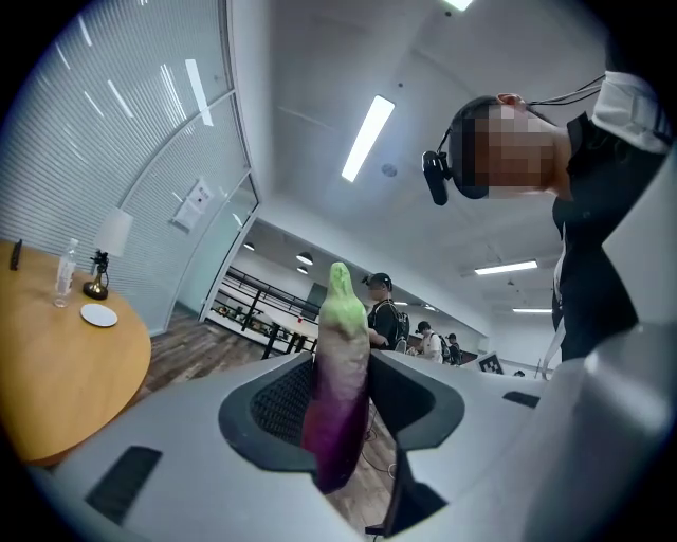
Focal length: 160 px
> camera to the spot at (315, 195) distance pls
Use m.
Approximately 3.02 m.
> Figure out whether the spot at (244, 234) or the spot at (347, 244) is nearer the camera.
The nearer one is the spot at (244, 234).
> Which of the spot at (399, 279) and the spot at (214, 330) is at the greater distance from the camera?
The spot at (399, 279), by depth.
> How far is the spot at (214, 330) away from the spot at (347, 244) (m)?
About 2.87 m.
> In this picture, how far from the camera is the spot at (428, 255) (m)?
Depth: 3.68 m.
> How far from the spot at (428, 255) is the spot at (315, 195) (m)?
About 3.00 m, straight-line.
